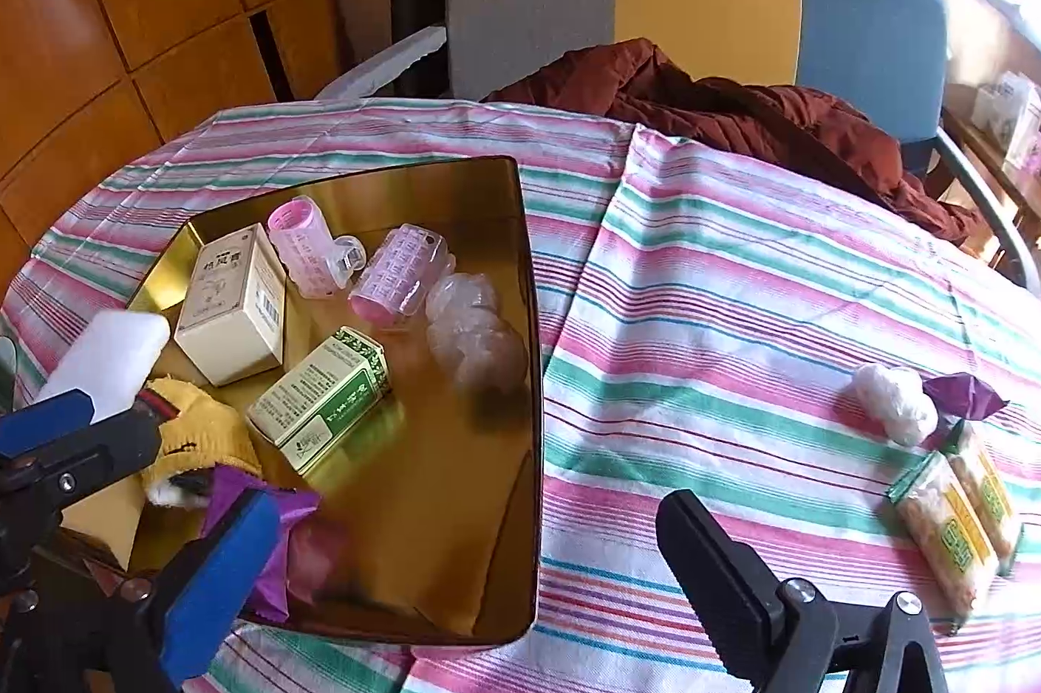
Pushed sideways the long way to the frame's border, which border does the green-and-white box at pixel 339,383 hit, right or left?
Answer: right
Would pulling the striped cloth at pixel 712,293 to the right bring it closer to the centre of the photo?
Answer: no
